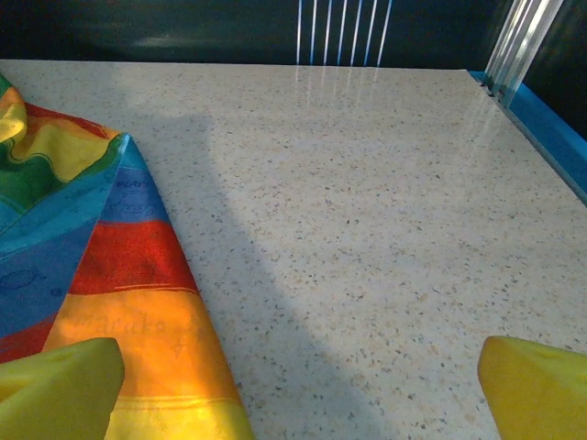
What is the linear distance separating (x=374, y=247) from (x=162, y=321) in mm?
143

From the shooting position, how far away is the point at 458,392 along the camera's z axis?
0.600 feet

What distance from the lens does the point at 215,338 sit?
18.5 centimetres

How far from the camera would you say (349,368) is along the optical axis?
7.44 inches

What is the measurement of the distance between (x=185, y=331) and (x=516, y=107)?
1.617ft

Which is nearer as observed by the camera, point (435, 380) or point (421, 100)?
point (435, 380)

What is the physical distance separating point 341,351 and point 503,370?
0.119m

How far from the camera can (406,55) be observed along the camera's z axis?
0.485 m

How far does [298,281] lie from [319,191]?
90 mm

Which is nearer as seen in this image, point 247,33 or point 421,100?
point 421,100

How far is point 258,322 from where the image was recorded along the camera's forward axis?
206 mm

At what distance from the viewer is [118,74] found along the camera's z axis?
16.58 inches

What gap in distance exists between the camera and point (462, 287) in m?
0.229

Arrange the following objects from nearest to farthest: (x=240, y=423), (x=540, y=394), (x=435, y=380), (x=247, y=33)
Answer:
(x=540, y=394) → (x=240, y=423) → (x=435, y=380) → (x=247, y=33)

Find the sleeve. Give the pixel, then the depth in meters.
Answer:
[128, 275], 0.207 meters

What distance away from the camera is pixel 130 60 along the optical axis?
1.561ft

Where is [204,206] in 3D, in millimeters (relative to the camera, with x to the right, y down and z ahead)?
(-68, -13, 270)

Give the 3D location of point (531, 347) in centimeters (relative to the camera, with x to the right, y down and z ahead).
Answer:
(5.4, 2.8, 8.1)
